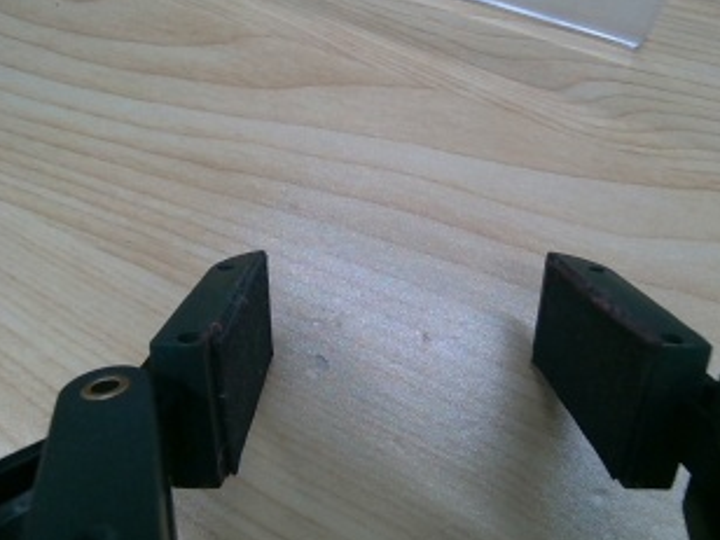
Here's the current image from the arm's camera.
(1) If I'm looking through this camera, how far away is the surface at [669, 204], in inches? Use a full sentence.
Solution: The surface at [669, 204] lies at roughly 5.0 in from the camera.
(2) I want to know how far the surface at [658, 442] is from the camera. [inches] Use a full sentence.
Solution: In this image, the depth of the surface at [658, 442] is roughly 2.7 in.
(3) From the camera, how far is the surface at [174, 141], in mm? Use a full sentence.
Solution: The range from the camera to the surface at [174, 141] is 138 mm.
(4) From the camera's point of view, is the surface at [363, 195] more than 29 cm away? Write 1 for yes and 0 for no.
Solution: 0
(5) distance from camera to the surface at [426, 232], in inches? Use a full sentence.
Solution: The distance from the camera to the surface at [426, 232] is 4.9 in.
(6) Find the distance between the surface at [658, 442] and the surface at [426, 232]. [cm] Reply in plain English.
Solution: Straight-line distance, the surface at [658, 442] to the surface at [426, 232]: 6.9 cm.
